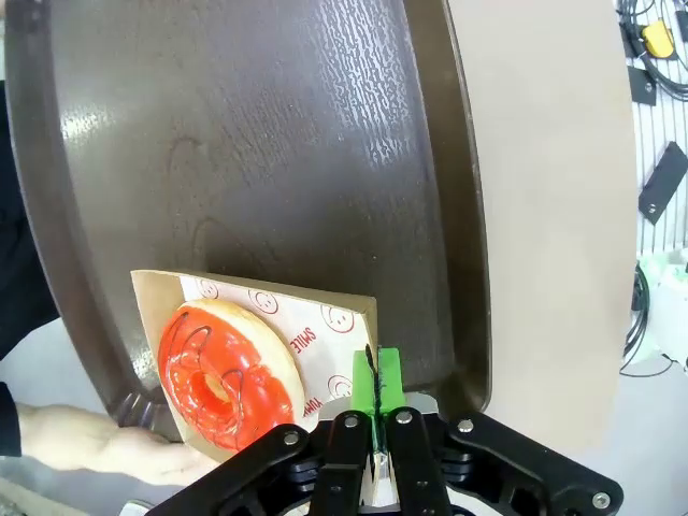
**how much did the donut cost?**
i can't tell the donut's price from the photo.

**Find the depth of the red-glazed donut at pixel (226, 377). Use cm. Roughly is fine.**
17 cm

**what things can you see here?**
a donut, cardboard tray, big dark tray, gripper, someone's arm, cables

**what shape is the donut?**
round, like a ring

